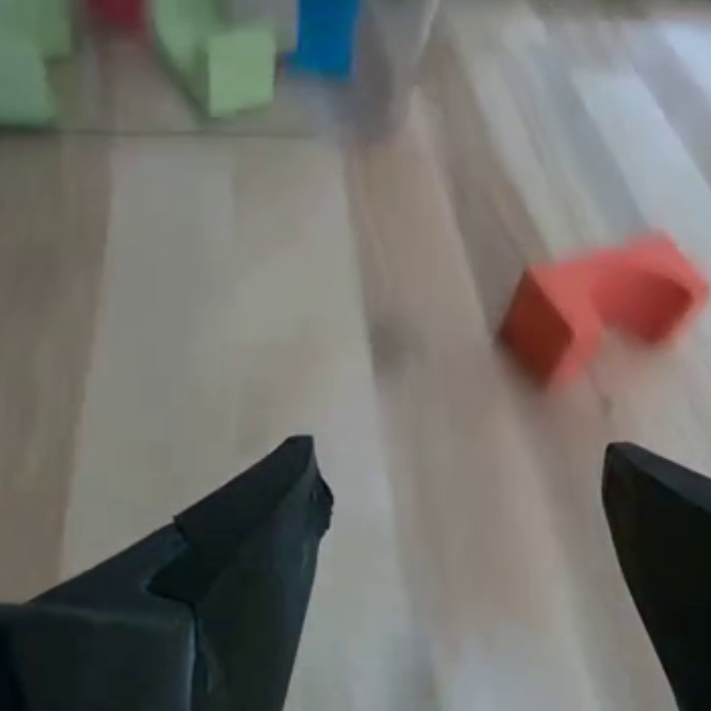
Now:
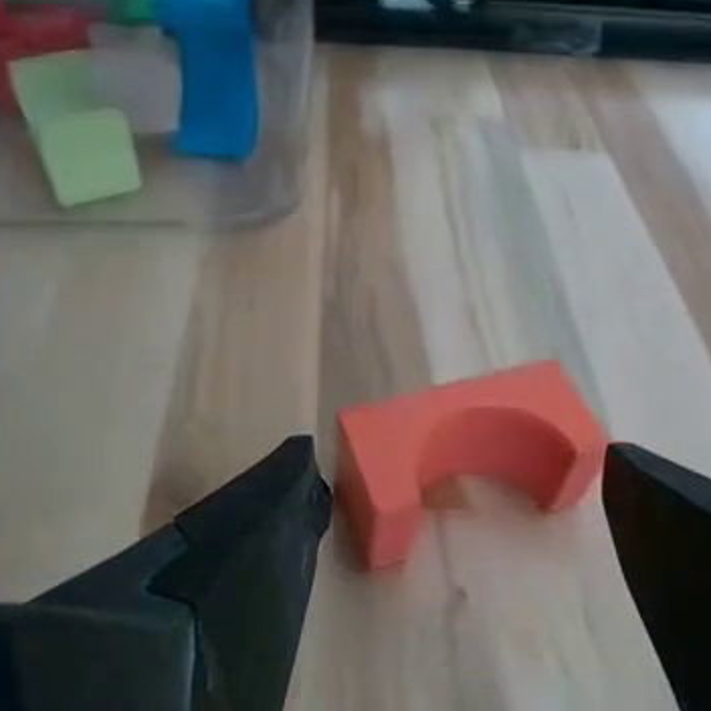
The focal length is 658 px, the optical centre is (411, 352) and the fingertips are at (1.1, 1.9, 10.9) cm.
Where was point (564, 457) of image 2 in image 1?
[680, 301]
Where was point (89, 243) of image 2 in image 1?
[239, 151]
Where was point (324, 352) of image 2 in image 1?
[464, 234]
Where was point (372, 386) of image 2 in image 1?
[508, 260]
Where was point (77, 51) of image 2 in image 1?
out of view
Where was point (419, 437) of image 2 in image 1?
[587, 287]
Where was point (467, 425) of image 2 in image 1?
[615, 279]
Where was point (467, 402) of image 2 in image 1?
[614, 263]
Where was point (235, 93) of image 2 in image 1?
[342, 15]
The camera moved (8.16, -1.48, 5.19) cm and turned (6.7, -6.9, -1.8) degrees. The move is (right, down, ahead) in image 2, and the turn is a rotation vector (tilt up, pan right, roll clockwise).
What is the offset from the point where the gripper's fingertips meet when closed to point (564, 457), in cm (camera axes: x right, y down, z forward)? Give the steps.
Same point in image 1: (680, 301)
Lens distortion: small
Without the rotation = (680, 301) rotated by (-6.7, 6.9, 1.8) degrees = (778, 388)
Shift in x = 778 - 564 = 214 px
Pixels from centre = 778 - 411 = 367 px
Depth = (focal length * move right - pixels from centre * move ahead) / shift = (658 * 8.16 - 367 * 5.19) / 214 = (5369.28 - 1904.73) / 214 = 3464.55 / 214 = 16.2 cm
Right of the camera = (x - centre x) * depth / focal length = (564 - 411) * 16.2 / 658 = 3.8 cm
Down from the camera = (y - centre y) * depth / focal length = (457 - 352) * 16.2 / 658 = 2.6 cm
From the fingertips = (right, down, depth) - fingertips = (3.8, 2.6, 16.2) - (1.1, 1.9, 10.9) = (2.7, 0.7, 5.3) cm
Between the fingers? no
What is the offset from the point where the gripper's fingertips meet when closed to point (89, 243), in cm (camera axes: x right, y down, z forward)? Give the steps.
Same point in image 1: (239, 151)
Lens distortion: small
Without the rotation = (239, 151) rotated by (-6.7, 6.9, 1.8) degrees = (330, 232)
Shift in x = 330 - 89 = 241 px
Pixels from centre = 330 - 411 = -81 px
Depth = (focal length * move right - pixels from centre * move ahead) / shift = (658 * 8.16 - (-81) * 5.19) / 241 = (5369.28 - (-420.39)) / 241 = 5789.67 / 241 = 24.0 cm
Right of the camera = (x - centre x) * depth / focal length = (89 - 411) * 24.0 / 658 = -11.7 cm
Down from the camera = (y - centre y) * depth / focal length = (243 - 352) * 24.0 / 658 = -4.0 cm
From the fingertips = (right, down, depth) - fingertips = (-11.7, -4.0, 24.0) - (1.1, 1.9, 10.9) = (-12.8, -5.9, 13.1) cm
Between the fingers? no
